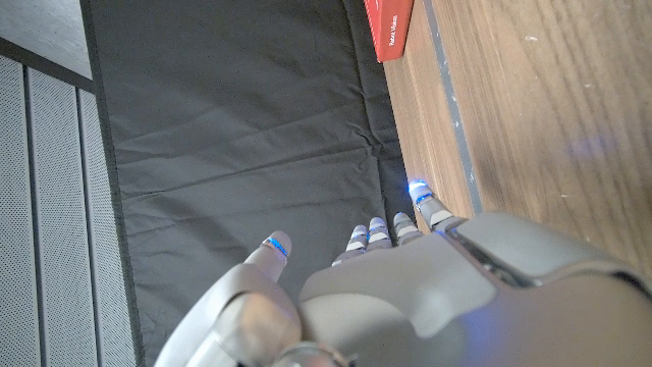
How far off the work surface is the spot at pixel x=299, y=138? 0.230 m
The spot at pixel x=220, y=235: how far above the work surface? 0.500 m
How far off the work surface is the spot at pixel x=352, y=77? 0.069 m
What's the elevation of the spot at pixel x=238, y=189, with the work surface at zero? 0.423 m
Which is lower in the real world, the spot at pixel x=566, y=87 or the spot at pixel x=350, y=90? The spot at pixel x=566, y=87
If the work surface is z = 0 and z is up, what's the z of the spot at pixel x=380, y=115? 0.022 m
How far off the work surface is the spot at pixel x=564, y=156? 0.000 m
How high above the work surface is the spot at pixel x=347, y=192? 0.133 m
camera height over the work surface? 0.109 m
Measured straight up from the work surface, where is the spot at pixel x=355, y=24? 0.040 m
